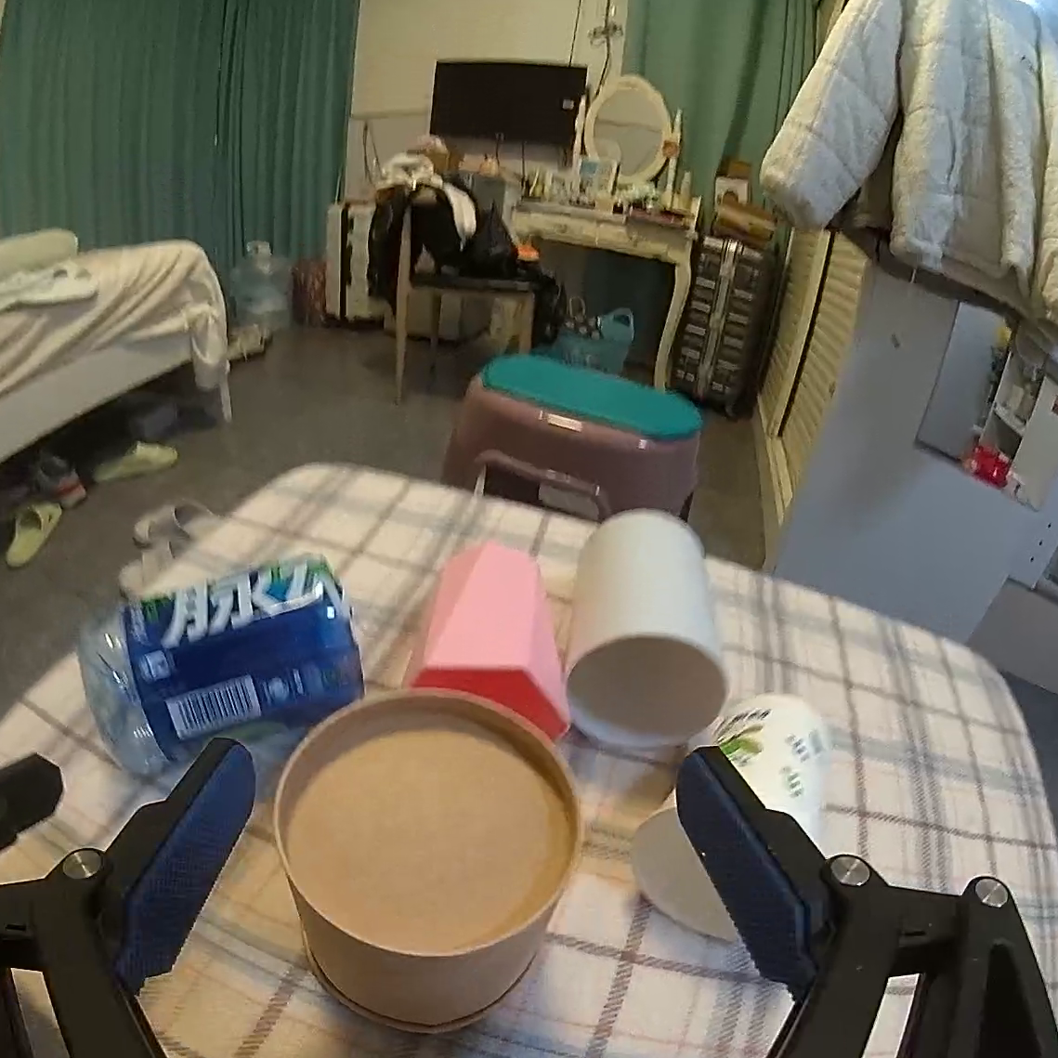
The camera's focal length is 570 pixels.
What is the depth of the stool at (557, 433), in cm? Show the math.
Actual span ≈ 32.5 cm
Endpoints: (459, 412), (696, 464)
Span in pixels = √((696 - 459)² + (464 - 412)²) = 243 px
Depth = focal length × actual span / span in pixels = 570 × 32.5 / 243 = 76.2 cm
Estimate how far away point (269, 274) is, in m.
2.387
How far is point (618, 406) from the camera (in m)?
0.720
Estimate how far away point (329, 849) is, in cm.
12.3
